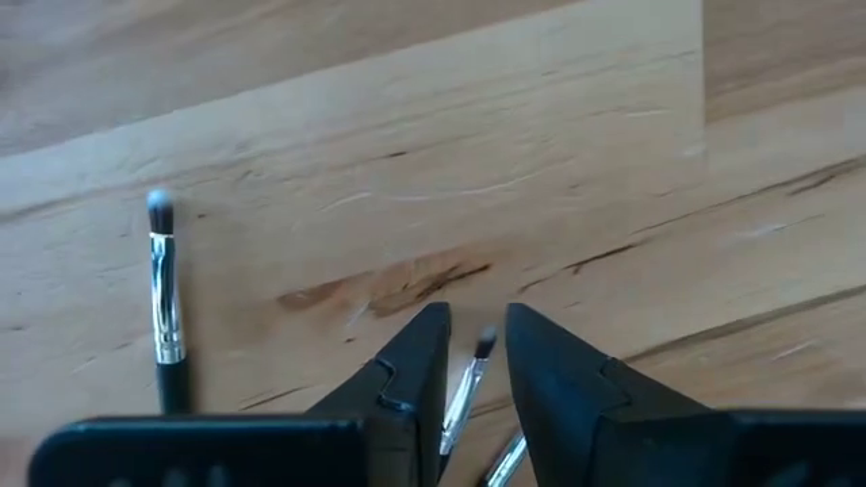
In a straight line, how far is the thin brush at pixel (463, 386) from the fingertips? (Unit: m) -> Looks like 0.018 metres.
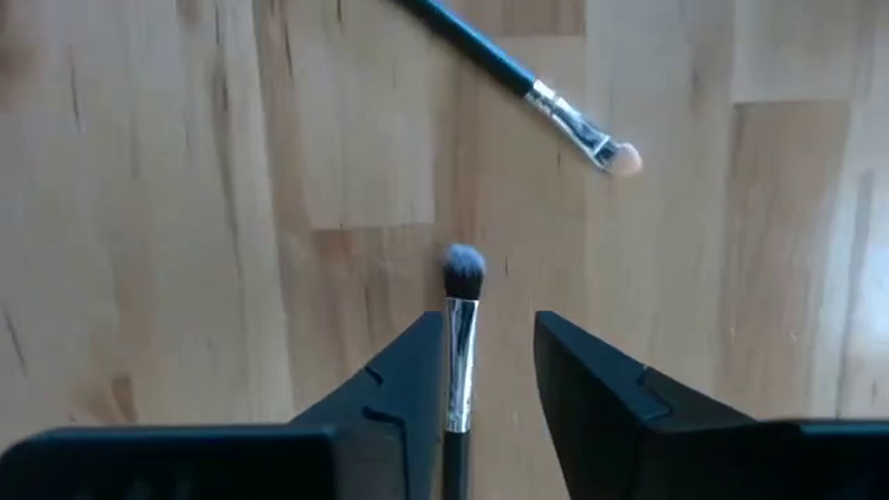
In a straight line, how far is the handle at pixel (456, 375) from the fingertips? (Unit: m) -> Looks like 0.027 metres.
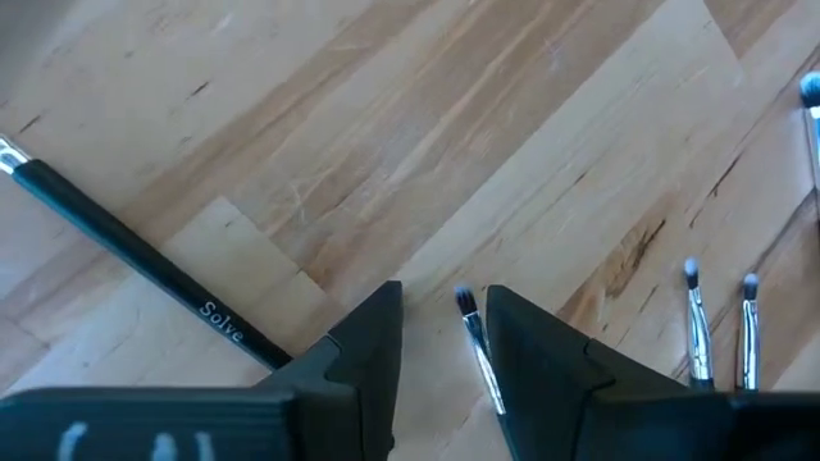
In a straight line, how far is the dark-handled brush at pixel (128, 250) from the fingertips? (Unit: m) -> Looks like 0.074 metres.
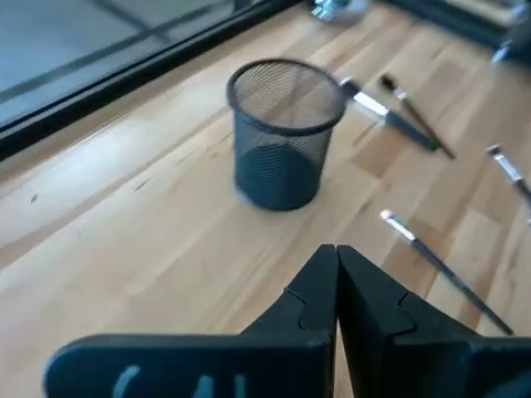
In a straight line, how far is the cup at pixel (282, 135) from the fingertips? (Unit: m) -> Looks like 0.150 metres.
